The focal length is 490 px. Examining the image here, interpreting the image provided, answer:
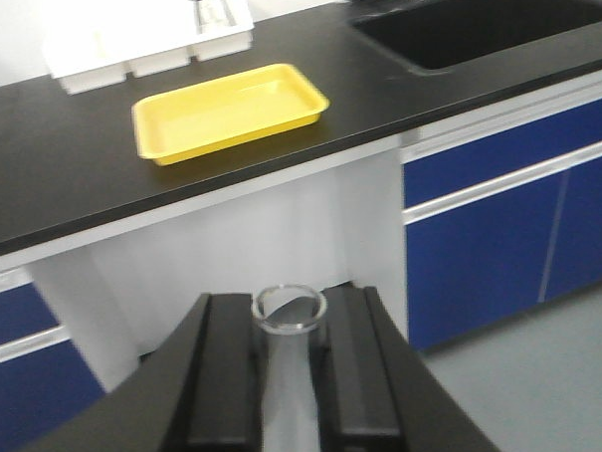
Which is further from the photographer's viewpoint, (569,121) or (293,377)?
(569,121)

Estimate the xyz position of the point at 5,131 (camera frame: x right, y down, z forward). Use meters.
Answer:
(-0.604, -0.193, 0.987)

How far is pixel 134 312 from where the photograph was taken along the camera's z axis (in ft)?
4.29

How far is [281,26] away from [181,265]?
68.3cm

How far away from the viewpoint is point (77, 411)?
0.97 meters

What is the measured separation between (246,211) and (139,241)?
27.1 centimetres

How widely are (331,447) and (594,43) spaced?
1.09 metres

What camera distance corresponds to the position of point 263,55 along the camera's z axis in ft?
3.71

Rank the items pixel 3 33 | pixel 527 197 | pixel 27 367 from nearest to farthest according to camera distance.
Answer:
pixel 27 367, pixel 527 197, pixel 3 33

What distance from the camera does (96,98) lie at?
106.3 cm

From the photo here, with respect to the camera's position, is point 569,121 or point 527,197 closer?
point 569,121

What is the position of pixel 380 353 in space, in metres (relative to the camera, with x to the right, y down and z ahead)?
(0.015, 0.024, 0.096)

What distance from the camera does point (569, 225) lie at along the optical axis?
1.16m

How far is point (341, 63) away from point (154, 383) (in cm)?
102.3

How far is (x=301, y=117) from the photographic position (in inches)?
31.62

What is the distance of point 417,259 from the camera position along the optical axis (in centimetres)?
104.1

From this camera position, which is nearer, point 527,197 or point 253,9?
point 527,197

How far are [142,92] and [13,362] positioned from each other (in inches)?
23.03

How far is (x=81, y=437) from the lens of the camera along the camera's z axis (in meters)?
0.07

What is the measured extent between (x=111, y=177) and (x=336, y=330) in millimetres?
755

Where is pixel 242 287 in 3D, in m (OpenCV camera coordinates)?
(-0.164, 0.171, 1.378)

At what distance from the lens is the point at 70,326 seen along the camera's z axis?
0.87 m

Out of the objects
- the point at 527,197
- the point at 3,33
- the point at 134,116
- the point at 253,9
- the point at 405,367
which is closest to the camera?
the point at 405,367
